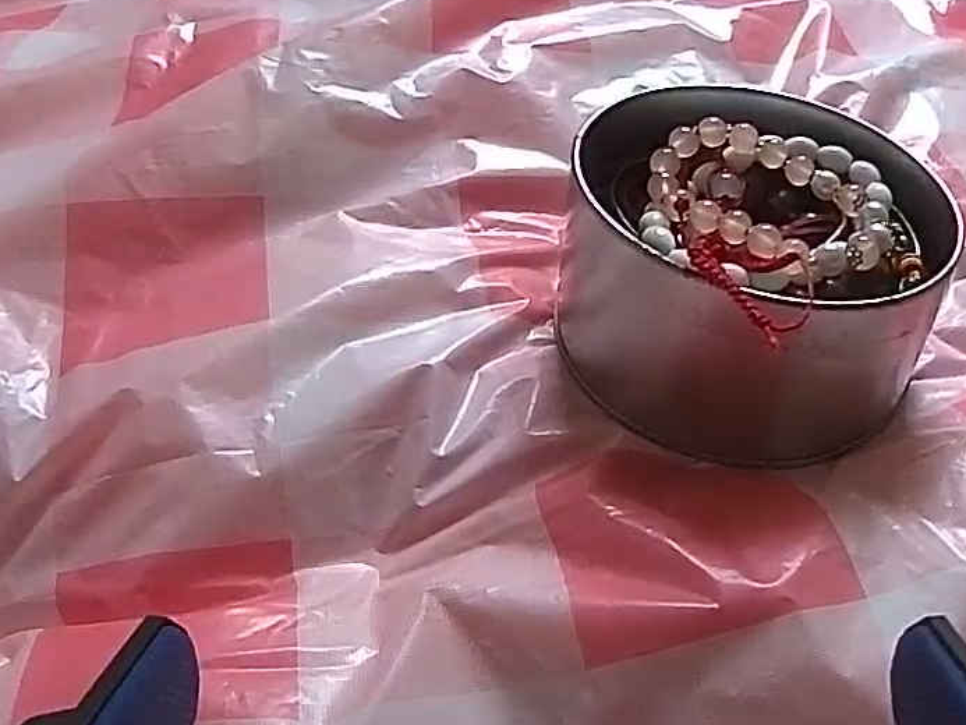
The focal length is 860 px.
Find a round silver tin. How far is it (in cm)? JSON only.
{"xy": [743, 371], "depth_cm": 17.9}
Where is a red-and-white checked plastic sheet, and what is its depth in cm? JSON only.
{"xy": [130, 260], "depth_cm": 21.1}
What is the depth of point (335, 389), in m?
0.19
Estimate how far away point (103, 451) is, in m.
0.18
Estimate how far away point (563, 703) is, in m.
0.15
